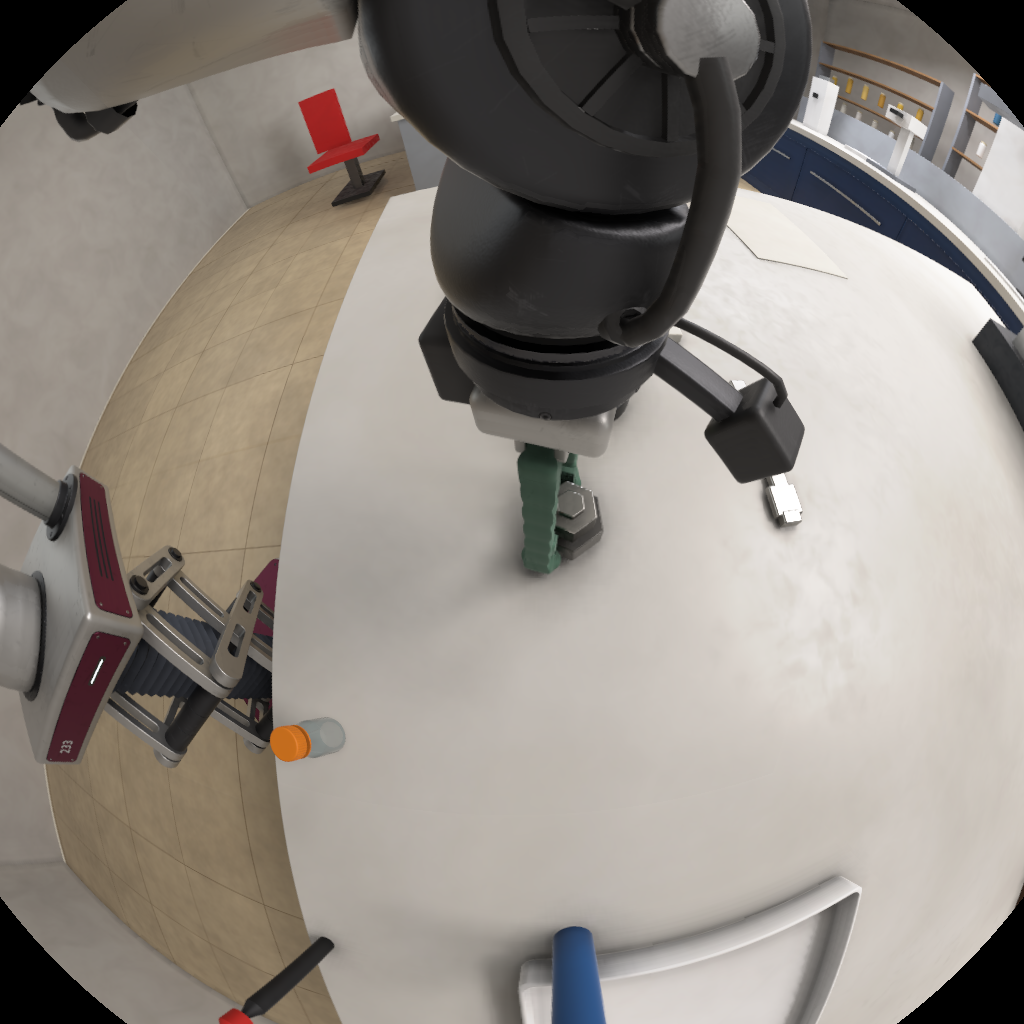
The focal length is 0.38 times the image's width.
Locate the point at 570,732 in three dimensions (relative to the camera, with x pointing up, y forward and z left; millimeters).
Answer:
(-148, 228, -39)

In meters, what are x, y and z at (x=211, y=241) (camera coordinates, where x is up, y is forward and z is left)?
(3.566, 3.079, 3.961)

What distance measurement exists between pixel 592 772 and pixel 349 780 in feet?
0.581

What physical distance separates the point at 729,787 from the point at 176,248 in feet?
18.872

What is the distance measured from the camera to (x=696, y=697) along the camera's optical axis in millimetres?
227

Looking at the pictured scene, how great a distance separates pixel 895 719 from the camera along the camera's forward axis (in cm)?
18.3

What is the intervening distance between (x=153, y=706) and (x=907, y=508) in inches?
92.03

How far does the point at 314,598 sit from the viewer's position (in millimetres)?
280

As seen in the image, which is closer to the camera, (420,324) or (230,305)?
(420,324)

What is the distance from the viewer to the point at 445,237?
7.3cm

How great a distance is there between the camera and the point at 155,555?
0.441 metres

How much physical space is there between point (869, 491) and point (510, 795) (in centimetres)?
41.9

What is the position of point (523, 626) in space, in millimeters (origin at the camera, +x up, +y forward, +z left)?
(-79, 260, -8)

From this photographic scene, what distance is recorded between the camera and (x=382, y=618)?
270mm

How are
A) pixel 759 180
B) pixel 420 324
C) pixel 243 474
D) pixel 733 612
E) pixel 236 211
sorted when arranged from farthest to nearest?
pixel 236 211 → pixel 759 180 → pixel 243 474 → pixel 420 324 → pixel 733 612

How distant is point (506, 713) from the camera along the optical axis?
23.7cm

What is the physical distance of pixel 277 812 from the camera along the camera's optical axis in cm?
87.9

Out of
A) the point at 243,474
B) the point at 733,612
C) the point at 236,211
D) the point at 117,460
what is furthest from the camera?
the point at 236,211

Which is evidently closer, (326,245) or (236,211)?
(326,245)

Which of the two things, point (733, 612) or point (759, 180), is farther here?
point (759, 180)

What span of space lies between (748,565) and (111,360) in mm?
4605

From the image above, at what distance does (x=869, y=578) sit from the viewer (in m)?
0.237

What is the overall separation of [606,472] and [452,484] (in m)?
0.124
